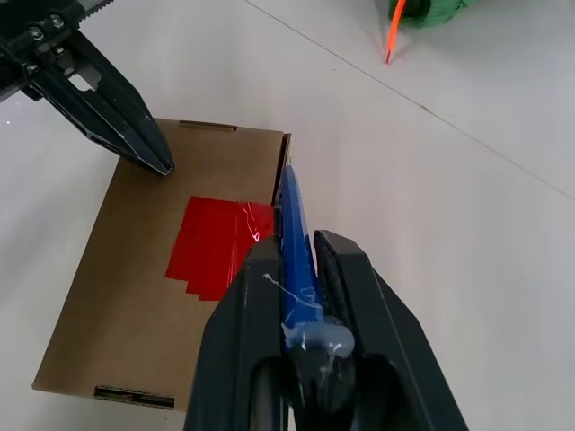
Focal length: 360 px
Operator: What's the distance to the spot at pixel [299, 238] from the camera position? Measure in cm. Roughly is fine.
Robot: About 8 centimeters
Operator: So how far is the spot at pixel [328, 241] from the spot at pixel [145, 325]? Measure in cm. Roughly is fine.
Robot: About 10 centimeters
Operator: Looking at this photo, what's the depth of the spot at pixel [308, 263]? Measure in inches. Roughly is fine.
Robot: About 3 inches
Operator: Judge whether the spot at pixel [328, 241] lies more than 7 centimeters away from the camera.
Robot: Yes
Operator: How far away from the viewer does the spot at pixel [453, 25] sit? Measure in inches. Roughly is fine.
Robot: About 13 inches
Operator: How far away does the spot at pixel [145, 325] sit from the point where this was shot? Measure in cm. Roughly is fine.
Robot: About 14 centimeters
